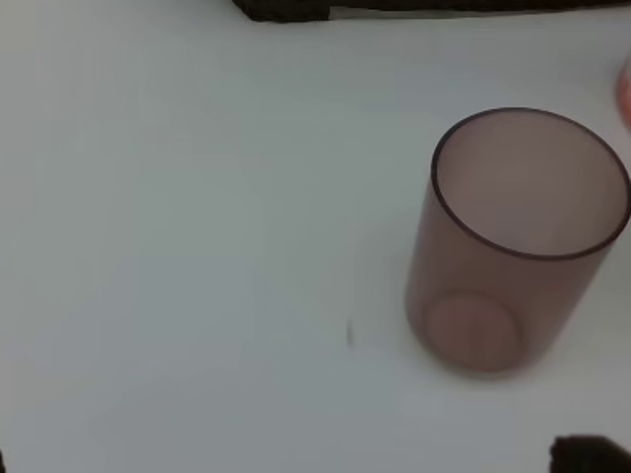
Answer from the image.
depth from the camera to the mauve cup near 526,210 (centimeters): 37.7
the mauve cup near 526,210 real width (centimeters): 6.5
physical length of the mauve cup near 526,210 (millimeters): 105
